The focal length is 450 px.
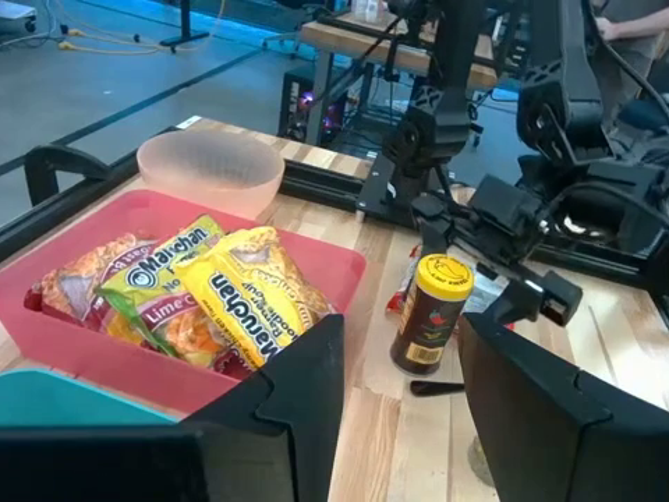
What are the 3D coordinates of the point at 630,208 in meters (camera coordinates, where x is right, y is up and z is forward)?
(0.247, 0.035, 0.357)

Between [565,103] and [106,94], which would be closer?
[565,103]

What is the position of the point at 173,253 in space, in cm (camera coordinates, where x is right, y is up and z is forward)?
(-13.3, -0.2, 38.7)

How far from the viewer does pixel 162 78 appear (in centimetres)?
342.4

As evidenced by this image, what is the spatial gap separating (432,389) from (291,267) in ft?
0.554

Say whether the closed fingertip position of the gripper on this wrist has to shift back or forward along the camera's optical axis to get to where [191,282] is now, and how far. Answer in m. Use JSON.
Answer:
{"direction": "forward", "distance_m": 0.241}

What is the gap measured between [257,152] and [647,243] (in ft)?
1.507

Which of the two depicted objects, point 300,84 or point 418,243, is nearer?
point 418,243

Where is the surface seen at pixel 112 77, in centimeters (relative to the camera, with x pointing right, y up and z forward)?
(-155.2, 121.8, 328.7)

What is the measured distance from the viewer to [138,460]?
3.6 cm

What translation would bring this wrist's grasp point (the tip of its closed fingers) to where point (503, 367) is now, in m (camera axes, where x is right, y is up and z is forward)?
(0.012, -0.001, -0.029)

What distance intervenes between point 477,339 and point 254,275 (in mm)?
303

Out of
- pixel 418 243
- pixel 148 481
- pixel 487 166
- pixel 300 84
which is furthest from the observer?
pixel 487 166

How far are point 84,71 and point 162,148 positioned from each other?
333.3 cm

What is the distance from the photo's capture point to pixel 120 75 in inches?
131.61

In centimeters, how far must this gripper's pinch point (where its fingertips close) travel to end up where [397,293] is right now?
37.5

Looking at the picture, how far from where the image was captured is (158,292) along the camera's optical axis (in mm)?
361

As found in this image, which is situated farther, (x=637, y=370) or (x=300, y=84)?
(x=300, y=84)

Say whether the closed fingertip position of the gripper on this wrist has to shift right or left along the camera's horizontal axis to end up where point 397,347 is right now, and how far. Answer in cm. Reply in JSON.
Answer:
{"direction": "right", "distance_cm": 4.1}

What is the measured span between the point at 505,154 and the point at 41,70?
10.647 ft

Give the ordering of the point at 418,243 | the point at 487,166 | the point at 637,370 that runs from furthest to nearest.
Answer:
the point at 487,166, the point at 418,243, the point at 637,370

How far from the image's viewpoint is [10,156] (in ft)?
7.368

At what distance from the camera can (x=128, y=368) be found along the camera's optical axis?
0.337 m

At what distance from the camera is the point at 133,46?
3963 mm

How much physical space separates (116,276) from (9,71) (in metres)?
3.553

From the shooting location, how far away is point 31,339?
352 millimetres

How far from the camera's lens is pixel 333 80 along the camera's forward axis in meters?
2.068
